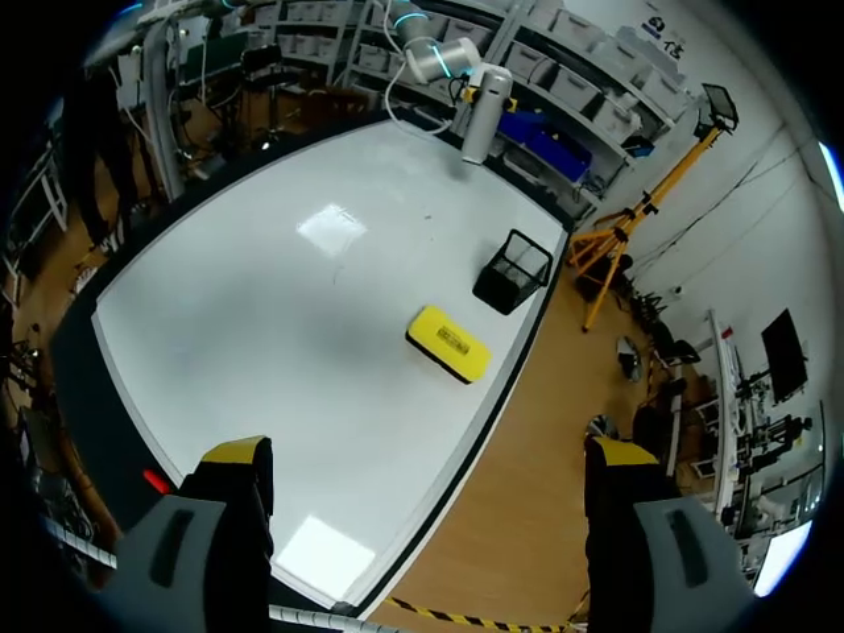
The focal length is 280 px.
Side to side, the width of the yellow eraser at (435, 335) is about 2.2 in.
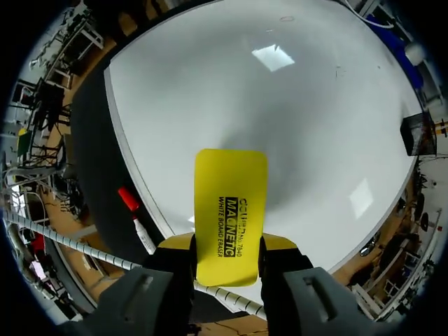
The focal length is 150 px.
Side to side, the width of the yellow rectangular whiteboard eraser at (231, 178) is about 1.7 in.
